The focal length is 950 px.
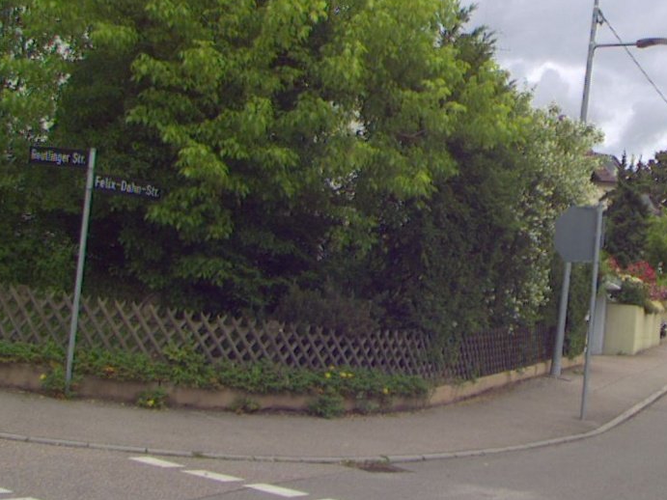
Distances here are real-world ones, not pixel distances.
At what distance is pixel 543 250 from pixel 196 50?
8.24 metres

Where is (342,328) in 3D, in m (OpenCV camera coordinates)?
(0.14, 0.98, 12.33)

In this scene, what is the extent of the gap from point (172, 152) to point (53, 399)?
3.06 m

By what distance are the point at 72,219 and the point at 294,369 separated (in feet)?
16.2

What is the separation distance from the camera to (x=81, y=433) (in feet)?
30.4

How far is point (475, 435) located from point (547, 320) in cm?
811

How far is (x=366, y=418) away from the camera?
12.2 metres

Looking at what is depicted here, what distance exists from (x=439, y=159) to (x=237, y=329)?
3190mm

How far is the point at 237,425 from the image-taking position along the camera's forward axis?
10701mm

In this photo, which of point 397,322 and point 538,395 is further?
point 538,395

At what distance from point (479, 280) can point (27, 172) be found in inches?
260

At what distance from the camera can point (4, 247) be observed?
12762 mm

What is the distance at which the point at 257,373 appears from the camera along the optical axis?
1152cm

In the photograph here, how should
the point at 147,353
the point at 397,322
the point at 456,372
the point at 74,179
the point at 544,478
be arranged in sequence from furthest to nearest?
the point at 456,372 > the point at 397,322 > the point at 74,179 > the point at 147,353 > the point at 544,478

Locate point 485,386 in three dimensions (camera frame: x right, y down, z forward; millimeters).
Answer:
(2586, 2227, 15890)

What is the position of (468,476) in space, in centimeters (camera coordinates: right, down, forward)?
(136, 217, 933)

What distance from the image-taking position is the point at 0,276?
41.2 ft

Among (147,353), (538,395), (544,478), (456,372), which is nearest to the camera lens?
(544,478)

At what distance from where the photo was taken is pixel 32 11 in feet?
38.3

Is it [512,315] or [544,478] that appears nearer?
[544,478]

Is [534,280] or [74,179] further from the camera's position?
[534,280]

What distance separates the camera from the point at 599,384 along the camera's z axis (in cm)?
1956

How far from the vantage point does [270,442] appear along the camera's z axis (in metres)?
9.99
